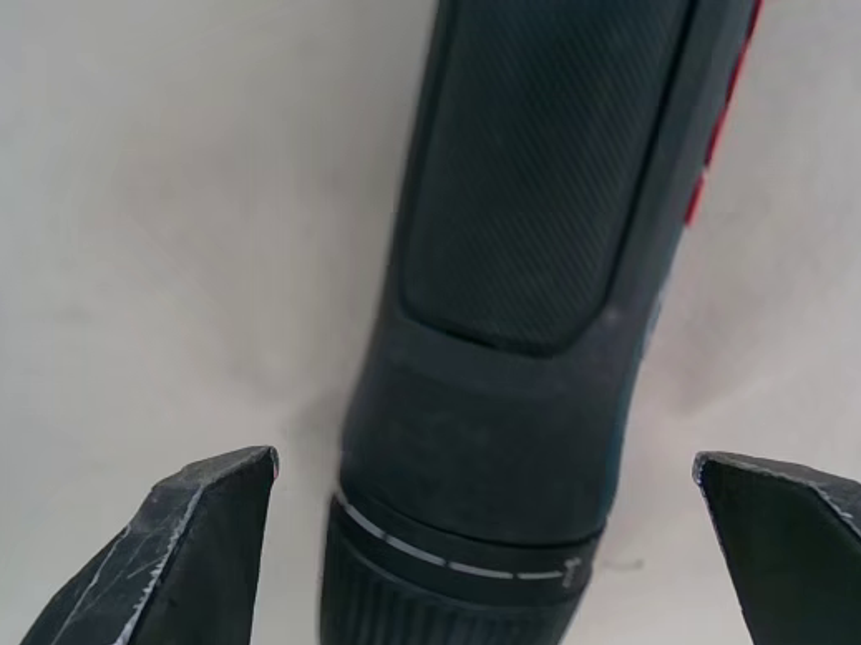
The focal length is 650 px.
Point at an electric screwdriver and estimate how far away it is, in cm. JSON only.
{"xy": [569, 115], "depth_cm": 6.6}
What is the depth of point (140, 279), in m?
0.096
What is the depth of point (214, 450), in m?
0.105
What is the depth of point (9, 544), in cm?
11.1
